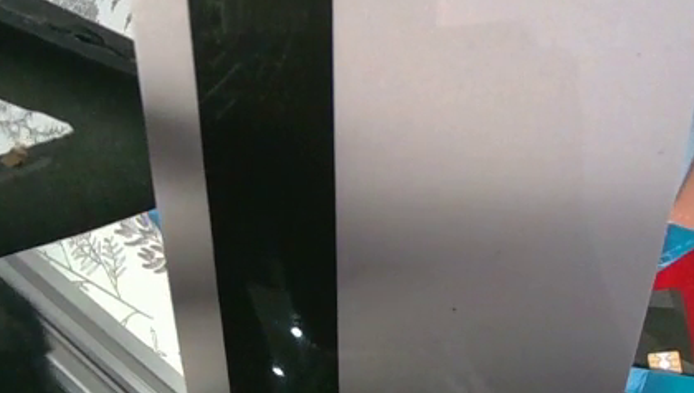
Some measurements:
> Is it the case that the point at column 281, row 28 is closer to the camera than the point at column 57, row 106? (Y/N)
Y
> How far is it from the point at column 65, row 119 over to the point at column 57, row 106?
0.2 centimetres
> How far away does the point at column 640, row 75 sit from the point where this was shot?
6.7 centimetres
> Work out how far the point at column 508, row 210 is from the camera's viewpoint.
7.3 centimetres
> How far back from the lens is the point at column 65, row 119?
8.6 centimetres
